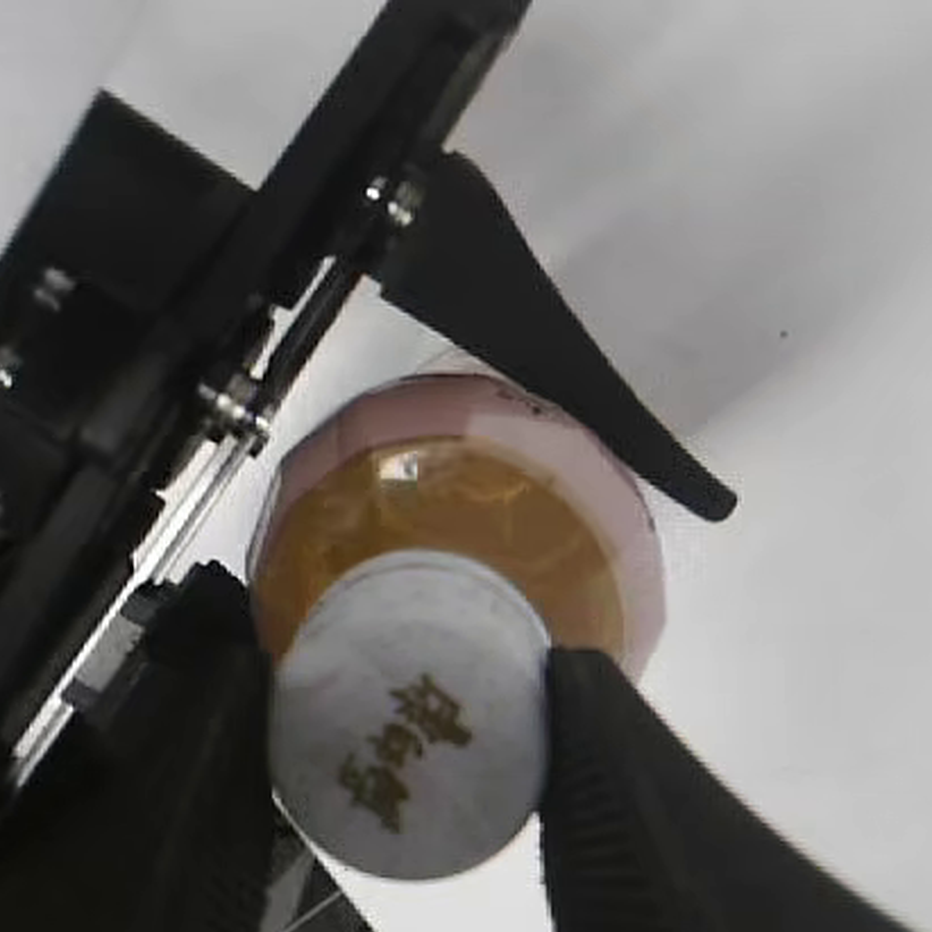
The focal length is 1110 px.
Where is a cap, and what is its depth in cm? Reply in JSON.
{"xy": [409, 708], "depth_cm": 10.8}
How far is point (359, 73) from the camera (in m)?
0.17
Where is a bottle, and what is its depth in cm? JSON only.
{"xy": [450, 534], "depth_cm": 14.5}
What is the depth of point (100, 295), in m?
0.14
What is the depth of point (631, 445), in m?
0.18
